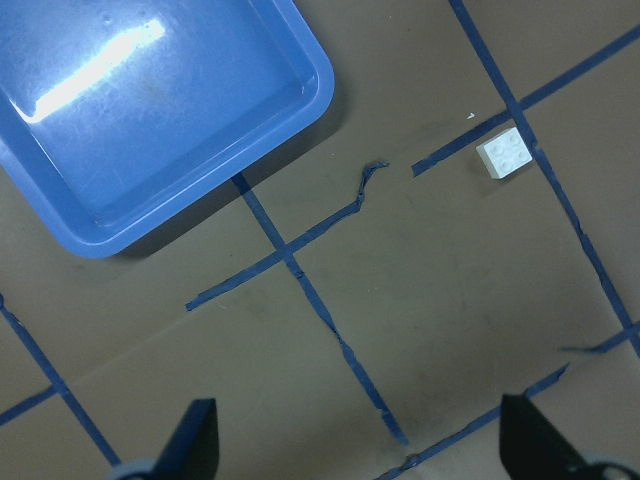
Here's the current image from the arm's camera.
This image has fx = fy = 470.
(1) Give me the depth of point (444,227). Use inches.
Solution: 16.4in
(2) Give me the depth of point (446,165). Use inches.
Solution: 16.1in
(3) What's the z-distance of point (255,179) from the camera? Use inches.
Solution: 15.9in
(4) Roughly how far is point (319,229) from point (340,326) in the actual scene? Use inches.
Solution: 3.6in
